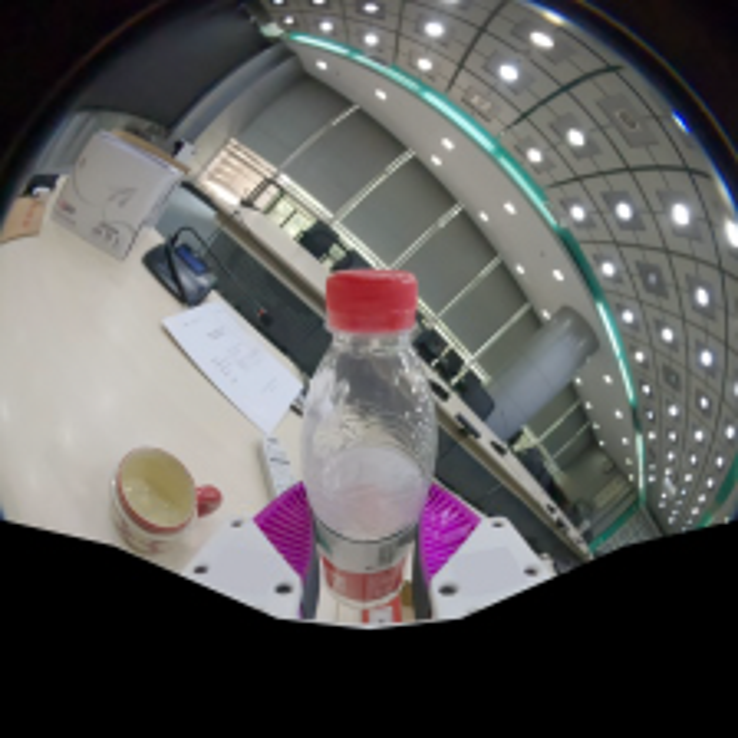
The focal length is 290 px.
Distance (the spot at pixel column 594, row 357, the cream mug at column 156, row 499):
591cm
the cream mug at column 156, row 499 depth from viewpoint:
17cm
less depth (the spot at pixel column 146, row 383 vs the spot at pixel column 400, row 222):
the spot at pixel column 146, row 383
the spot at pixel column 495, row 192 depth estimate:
317cm
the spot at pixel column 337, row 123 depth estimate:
352cm
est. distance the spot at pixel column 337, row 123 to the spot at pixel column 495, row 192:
291cm
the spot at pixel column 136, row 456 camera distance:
17cm
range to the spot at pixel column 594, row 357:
415cm
